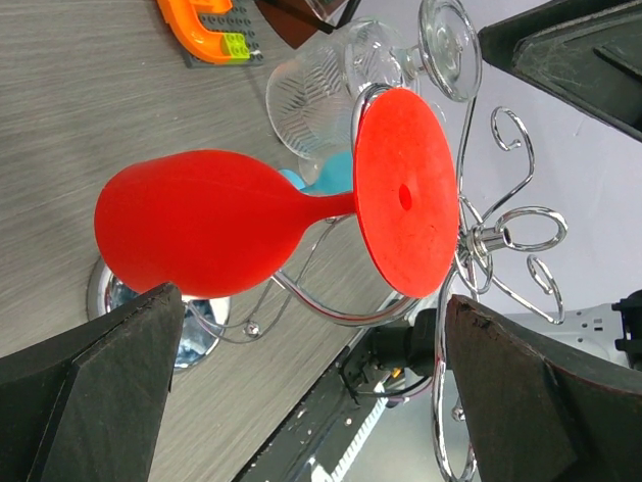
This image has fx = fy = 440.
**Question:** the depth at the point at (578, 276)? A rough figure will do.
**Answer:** 79cm

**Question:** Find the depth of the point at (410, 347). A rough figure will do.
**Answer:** 64cm

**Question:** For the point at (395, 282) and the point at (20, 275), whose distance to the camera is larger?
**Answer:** The point at (20, 275)

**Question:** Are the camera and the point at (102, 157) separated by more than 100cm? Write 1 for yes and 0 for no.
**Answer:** 0

